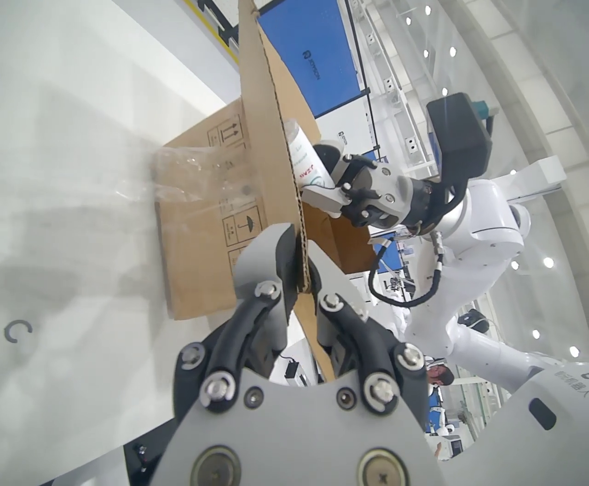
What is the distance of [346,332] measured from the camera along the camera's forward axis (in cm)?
7.7

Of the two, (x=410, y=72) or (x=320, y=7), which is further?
(x=410, y=72)

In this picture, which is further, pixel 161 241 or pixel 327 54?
pixel 327 54

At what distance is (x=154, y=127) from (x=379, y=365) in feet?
1.39

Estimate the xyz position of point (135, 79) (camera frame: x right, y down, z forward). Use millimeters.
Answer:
(-253, -249, 315)

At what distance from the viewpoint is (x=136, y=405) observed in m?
0.22

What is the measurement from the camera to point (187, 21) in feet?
4.96

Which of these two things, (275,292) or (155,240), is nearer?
(275,292)

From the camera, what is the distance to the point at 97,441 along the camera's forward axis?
0.18 m

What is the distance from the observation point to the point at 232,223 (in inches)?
9.68

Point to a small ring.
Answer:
(18, 331)

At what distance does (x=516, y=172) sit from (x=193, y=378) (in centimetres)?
572.1

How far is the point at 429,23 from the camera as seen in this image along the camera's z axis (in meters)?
4.91

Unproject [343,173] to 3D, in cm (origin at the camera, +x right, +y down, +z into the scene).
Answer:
(4.9, -7.8, 24.8)

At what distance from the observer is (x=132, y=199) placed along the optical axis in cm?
27.3

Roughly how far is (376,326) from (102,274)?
0.917 ft

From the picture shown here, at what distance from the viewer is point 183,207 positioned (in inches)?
10.86

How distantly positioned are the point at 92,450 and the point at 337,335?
272mm
